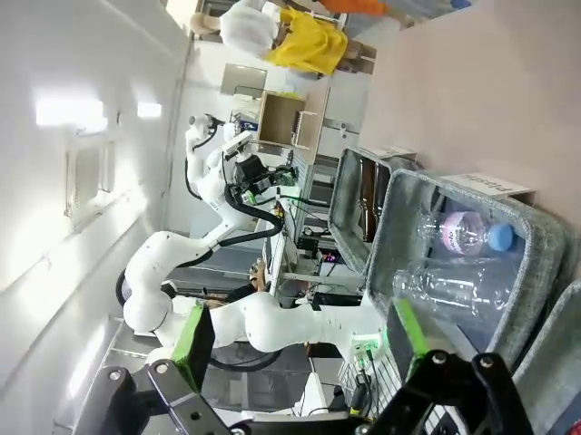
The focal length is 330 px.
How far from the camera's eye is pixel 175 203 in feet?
17.52

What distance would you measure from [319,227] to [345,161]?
5.641 feet

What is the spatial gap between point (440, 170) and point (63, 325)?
10.382 ft

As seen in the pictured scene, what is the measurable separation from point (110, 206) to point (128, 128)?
938mm

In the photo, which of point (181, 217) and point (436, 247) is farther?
point (181, 217)

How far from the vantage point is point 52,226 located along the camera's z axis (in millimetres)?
2212

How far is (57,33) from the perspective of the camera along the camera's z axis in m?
1.75

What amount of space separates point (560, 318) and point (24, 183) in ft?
8.86

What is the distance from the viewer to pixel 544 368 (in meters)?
0.22

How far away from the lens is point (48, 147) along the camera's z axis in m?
2.03

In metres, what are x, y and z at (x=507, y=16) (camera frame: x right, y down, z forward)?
(0.317, -0.307, 0.341)

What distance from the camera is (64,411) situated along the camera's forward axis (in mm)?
2246

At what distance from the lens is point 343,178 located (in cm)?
81.6

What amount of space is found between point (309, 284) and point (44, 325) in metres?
2.27

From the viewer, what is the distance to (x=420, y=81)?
0.60 metres

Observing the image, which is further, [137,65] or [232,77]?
[232,77]

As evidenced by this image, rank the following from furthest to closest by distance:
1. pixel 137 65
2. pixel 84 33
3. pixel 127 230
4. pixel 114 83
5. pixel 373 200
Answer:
pixel 127 230, pixel 137 65, pixel 114 83, pixel 84 33, pixel 373 200

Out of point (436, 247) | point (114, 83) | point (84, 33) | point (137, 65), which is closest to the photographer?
point (436, 247)

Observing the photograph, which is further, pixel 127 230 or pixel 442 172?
pixel 127 230

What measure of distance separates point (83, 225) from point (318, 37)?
262.7 centimetres

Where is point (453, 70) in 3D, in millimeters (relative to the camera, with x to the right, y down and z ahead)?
(285, -273, 489)

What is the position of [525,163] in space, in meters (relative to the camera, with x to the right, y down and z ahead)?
(0.288, -0.076, 0.331)

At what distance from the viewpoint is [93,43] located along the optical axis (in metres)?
2.26
